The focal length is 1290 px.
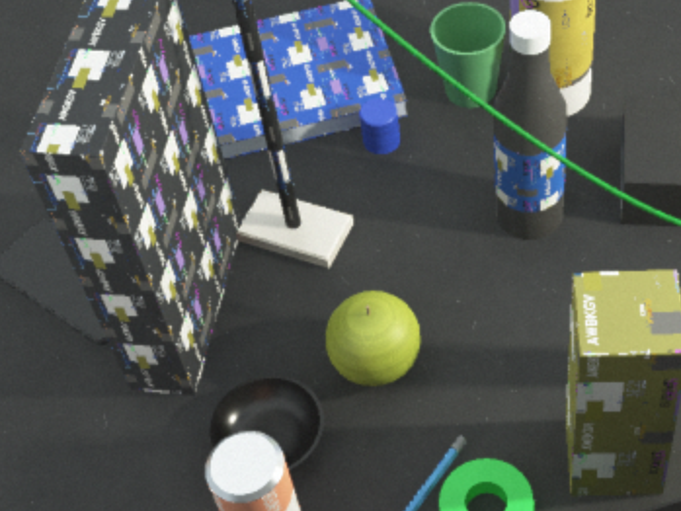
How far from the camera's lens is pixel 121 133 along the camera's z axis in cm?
86.3

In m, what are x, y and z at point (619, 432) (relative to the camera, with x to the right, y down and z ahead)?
(0.195, 0.123, 0.894)

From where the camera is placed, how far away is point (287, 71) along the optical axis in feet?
4.10

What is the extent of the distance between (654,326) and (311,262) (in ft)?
1.27

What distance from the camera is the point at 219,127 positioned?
121.4 centimetres

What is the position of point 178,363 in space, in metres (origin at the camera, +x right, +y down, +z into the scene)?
(-0.127, 0.085, 1.030)

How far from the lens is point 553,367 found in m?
1.04

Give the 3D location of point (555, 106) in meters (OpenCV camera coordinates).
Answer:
(0.169, -0.118, 1.007)

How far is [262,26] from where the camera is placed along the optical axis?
1290 millimetres

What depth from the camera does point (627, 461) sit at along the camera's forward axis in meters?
0.93

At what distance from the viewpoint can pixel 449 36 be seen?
1.21 meters

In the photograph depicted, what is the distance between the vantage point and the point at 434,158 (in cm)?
119.1

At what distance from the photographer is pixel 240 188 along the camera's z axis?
119.6cm
